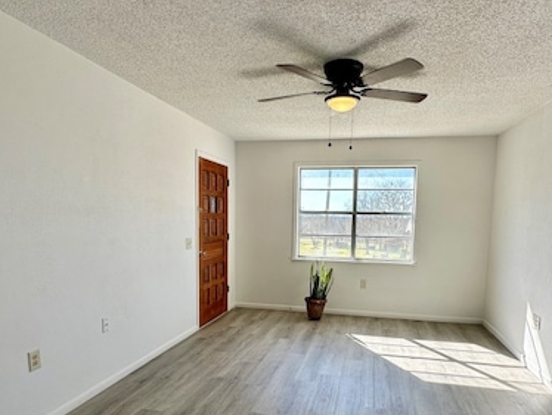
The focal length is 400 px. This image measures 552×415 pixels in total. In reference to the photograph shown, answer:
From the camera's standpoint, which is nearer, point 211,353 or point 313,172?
point 211,353

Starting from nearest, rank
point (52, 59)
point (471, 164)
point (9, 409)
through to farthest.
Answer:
point (9, 409)
point (52, 59)
point (471, 164)

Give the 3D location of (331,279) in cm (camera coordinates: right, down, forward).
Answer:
(76, 100, 530)

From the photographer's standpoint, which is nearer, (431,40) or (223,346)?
(431,40)

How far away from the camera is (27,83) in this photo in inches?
94.6

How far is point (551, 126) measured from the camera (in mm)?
3329

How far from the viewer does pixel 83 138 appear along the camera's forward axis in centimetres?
282

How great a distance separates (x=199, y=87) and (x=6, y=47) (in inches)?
53.6

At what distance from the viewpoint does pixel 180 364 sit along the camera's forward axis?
3.40 meters

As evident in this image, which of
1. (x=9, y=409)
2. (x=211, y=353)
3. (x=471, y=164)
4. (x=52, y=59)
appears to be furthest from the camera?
(x=471, y=164)

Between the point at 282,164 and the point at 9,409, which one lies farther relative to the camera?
the point at 282,164

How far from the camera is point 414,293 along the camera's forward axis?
506cm

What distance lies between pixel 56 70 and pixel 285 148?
3286 millimetres

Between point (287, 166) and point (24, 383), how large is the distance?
156 inches

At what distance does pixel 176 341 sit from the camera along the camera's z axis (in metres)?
3.94

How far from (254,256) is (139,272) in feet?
7.83

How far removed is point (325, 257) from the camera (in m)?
5.40

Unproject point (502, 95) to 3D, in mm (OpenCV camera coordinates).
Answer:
(1853, -890, 3331)

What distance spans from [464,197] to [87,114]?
4.22 metres

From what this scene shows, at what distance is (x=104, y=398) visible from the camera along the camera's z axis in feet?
8.99

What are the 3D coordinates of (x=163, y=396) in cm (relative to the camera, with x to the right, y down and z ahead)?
(-81, 137, 276)

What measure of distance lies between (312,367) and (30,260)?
90.0 inches

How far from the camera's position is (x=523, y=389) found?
114 inches
